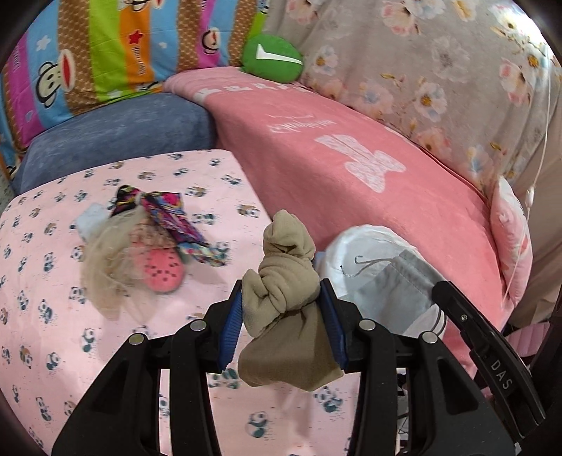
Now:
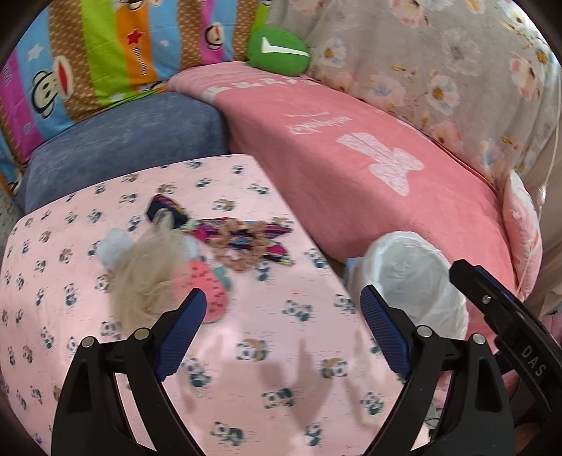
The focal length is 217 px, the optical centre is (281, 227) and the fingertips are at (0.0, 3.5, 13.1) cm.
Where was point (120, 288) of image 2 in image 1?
[90, 254]
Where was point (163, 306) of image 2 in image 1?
[124, 271]
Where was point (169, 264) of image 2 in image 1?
[132, 235]
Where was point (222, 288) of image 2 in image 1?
[178, 260]
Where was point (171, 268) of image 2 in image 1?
[134, 238]
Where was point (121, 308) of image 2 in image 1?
[87, 272]
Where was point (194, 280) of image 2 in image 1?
[152, 250]
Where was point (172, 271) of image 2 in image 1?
[134, 241]
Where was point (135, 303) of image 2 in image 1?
[100, 267]
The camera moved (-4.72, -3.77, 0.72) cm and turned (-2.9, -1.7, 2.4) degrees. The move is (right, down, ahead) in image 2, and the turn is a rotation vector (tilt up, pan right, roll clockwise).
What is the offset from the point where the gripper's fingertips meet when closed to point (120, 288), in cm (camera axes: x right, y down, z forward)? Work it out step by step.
In image 1: (90, 254)
Lens distortion: too large to triangulate
Depth by eye ~ 19.2 cm
Right of the camera ~ -18.6 cm
Down from the camera ~ 7.0 cm
Offset = (right, down, depth) - fingertips = (-18.6, 7.0, 19.2) - (0.0, 3.5, 13.1) = (-18.6, 3.5, 6.1) cm
Between the fingers? no
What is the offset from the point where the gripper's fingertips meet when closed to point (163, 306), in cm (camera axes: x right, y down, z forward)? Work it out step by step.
In image 1: (124, 271)
Lens distortion: significant, but it mostly cancels in the depth
Corrected for the turn = (124, 271) rotated by (2.9, 1.7, -2.4) degrees = (137, 265)
Shift in y = 265 - 306 = -41 px
Pixels from centre = 265 - 227 = 38 px
Depth = (focal length * move down - pixels from centre * move ahead) / shift = (217 * (-3.77) - 38 * 0.72) / (-41) = (-818.09 - 27.36) / (-41) = -845.45 / (-41) = 20.6 cm
Right of the camera ~ -13.3 cm
Down from the camera ~ 8.8 cm
Offset = (right, down, depth) - fingertips = (-13.3, 8.8, 20.6) - (0.0, 3.5, 13.1) = (-13.3, 5.3, 7.5) cm
Between the fingers? no
